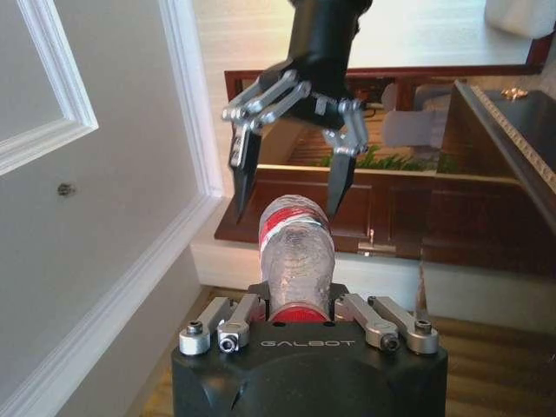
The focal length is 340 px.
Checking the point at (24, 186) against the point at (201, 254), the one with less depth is the point at (24, 186).
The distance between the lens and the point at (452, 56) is 2.05 meters.
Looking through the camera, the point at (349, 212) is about 2.35 meters away.
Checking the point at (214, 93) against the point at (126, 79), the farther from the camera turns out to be the point at (214, 93).
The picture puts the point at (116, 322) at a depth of 1.89 meters.
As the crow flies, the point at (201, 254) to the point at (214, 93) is 1.21 meters.
